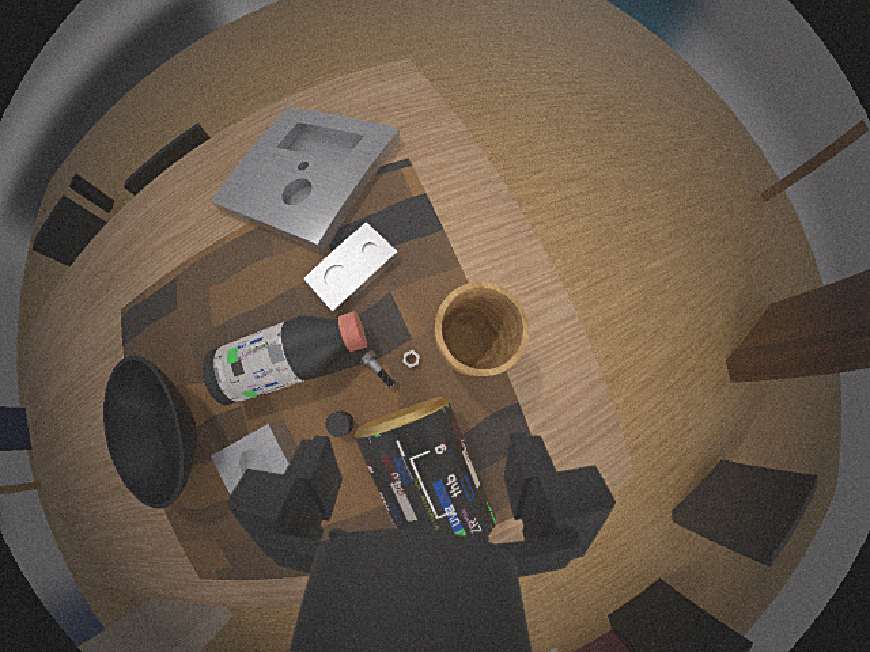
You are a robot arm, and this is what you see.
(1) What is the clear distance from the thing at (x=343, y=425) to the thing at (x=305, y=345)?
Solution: 0.03 metres
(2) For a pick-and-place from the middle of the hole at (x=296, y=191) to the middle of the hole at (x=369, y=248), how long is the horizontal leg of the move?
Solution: 0.11 metres
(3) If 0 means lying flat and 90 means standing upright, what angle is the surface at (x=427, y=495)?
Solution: 1°
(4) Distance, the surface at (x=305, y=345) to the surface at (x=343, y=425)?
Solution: 0.07 metres
